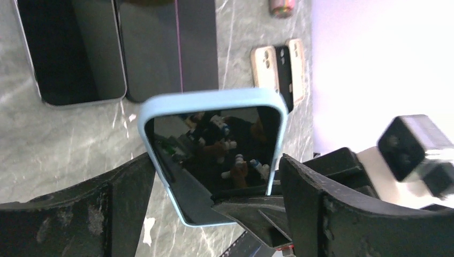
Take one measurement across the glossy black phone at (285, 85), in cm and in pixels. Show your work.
True size ≈ 14.5 cm
Endpoints: (281, 45), (288, 110)
Size in pixels = √((288 − 281)² + (110 − 45)²) = 65 px
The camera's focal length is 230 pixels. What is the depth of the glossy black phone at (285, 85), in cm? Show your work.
Depth = focal length × true size ÷ size in pixels = 230 × 14.5 ÷ 65 = 51.3 cm
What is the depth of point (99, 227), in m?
0.084
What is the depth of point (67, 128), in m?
0.195
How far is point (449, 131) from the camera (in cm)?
56.7
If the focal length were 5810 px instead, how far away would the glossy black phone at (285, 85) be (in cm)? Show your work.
Depth = focal length × true size ÷ size in pixels = 5810 × 14.5 ÷ 65 = 1296.1 cm
